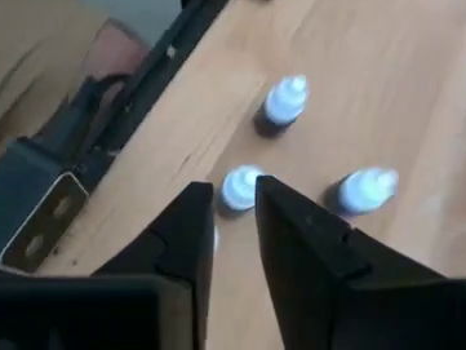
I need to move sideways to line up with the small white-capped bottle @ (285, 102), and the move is 0.031 meters to the right.
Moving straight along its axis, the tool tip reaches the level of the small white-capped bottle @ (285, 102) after 0.086 meters.
